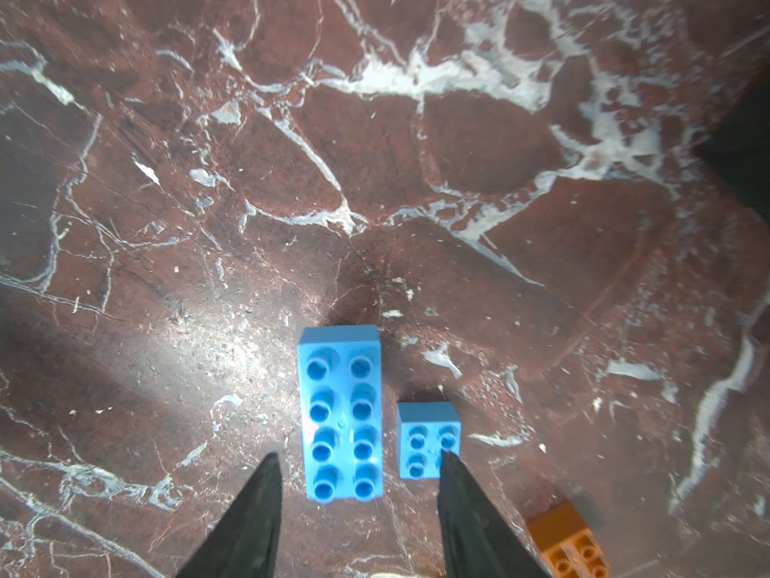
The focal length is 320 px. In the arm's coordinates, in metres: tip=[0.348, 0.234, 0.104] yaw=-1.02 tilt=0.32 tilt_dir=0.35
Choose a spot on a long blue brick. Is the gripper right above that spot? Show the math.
Long blue brick: at (341, 415)
Where the gripper would land: (356, 414)
Gap right in the picture ≈ -0.006 m
Gap up in the picture ≈ -0.002 m
Picture right, in the arm's axes = (cos(yaw), sin(yaw)) = (cos(-1.02), sin(-1.02)) = (0.523, -0.852)
Picture up, in the arm's axes = (-sin(yaw), cos(yaw)) = (0.852, 0.523)
Move = gap right · picture right + gap up · picture up = -0.006 · (0.523, -0.852) + (-0.002) · (0.852, 0.523) = (-0.005, 0.004) m
New position = tip + move = (0.348, 0.234) + (-0.005, 0.004) = (0.343, 0.238) m
Distance to move = √((-0.005)² + 0.004²) = 0.006 m
Lined up (within 0.02 m)? 0.006 < 0.02, so yes
